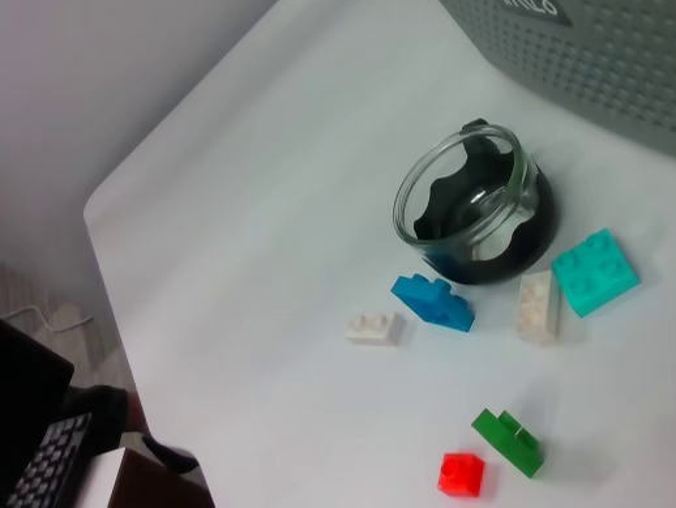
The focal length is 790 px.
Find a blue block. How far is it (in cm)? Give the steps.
Position in the image: (431, 299)
Opposite edges: (409, 278), (468, 330)
Span in pixels = sqrt((468 - 409)^2 + (330 - 278)^2) = 79 px
Physical span ≈ 3.9 cm
Distance = focal length * physical span / span in pixels = 790 * 3.9 / 79 = 39.0 cm
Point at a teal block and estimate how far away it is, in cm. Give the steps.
Position in the image: (593, 272)
Opposite edges: (562, 290), (623, 254)
Span in pixels = sqrt((623 - 562)^2 + (290 - 254)^2) = 71 px
Physical span ≈ 3.2 cm
Distance = focal length * physical span / span in pixels = 790 * 3.2 / 71 = 35.6 cm
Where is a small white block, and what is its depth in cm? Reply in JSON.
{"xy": [369, 328], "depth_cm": 43.4}
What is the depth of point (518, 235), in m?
0.373
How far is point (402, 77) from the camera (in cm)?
57.7
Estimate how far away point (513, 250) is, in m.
0.375
